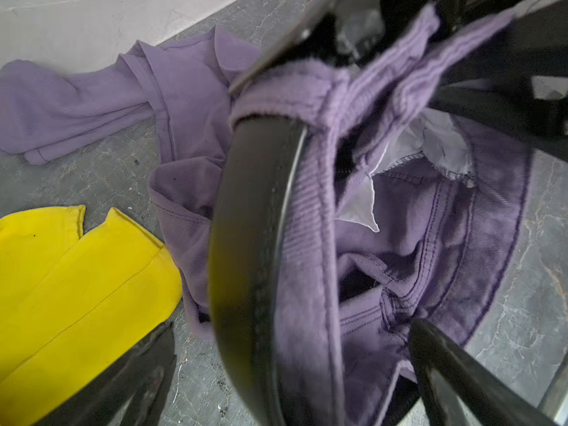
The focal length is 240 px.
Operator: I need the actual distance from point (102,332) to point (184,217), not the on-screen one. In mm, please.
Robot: 150 millimeters
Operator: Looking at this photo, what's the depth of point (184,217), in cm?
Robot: 27.5 centimeters
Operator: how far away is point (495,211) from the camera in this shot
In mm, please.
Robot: 146 millimeters
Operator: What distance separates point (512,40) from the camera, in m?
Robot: 0.067 meters
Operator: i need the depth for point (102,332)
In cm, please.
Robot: 27.8 centimeters
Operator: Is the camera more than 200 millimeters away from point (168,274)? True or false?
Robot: true
